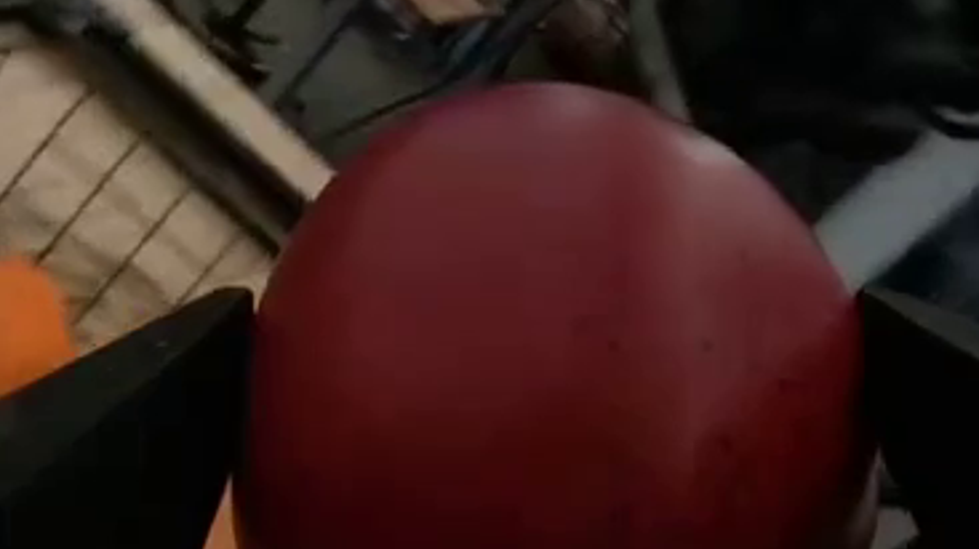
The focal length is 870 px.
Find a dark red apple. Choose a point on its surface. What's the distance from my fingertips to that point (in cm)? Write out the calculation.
Where the fingertips would meet: at (565, 334), depth ≈ 11.0 cm
Dark red apple: at (545, 374), depth ≈ 8.1 cm
Forward = object depth − fingertip depth = 8.1 − 11.0 = -2.9 cm
Right of the fingertips ≈ -0.5 cm
Down from the fingertips ≈ -0.1 cm
Distance = √(forward² + right² + down²) = √((-2.9)² + (-0.5)² + (-0.1)²) = 2.9 cm
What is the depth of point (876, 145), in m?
0.331
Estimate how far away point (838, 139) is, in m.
0.318
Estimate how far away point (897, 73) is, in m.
0.271
